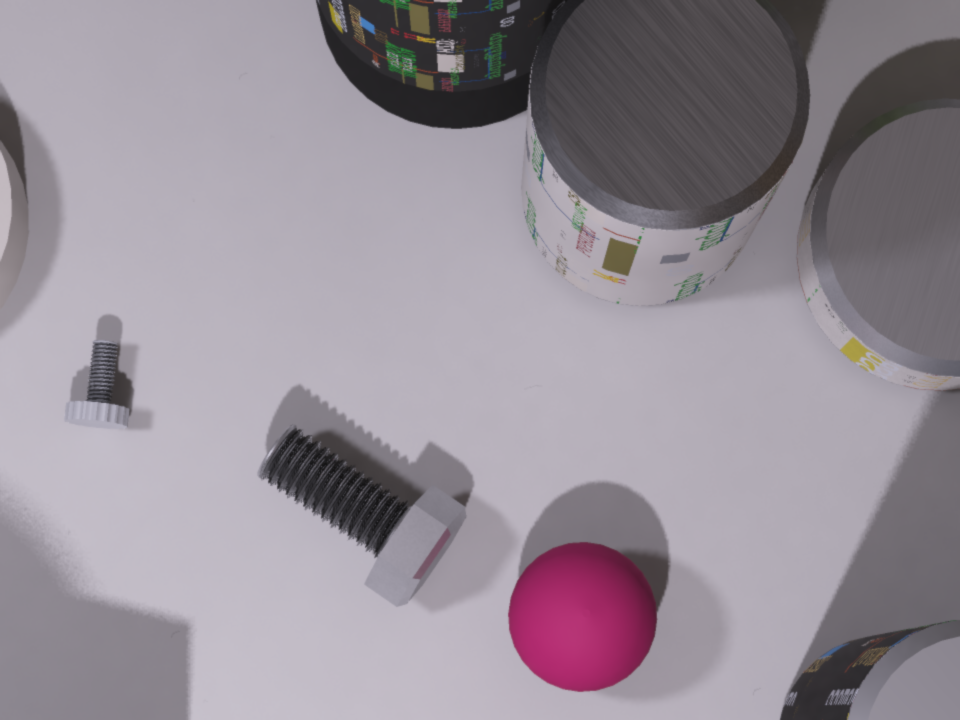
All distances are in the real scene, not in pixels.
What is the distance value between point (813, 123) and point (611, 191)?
0.462ft

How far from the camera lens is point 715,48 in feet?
1.760

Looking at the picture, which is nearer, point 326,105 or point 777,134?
point 777,134

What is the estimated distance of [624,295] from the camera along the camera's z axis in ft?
2.031

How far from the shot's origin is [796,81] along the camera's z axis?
53.5 cm

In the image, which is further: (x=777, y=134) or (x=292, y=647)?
(x=292, y=647)

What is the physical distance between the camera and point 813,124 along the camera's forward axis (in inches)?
25.47

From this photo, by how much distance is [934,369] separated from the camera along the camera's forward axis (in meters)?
0.601

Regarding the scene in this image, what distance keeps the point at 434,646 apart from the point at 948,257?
0.632 ft

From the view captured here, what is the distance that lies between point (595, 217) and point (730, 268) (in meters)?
0.109

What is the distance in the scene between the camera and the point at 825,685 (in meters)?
0.553

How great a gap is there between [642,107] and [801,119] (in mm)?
42

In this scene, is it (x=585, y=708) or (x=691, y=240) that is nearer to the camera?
(x=691, y=240)

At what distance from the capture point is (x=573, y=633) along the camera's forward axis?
0.577 m

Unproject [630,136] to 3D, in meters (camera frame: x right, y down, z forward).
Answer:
(0.039, -0.058, 0.532)

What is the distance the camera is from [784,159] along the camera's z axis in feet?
1.750

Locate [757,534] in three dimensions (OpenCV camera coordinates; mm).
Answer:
(85, 53, 625)
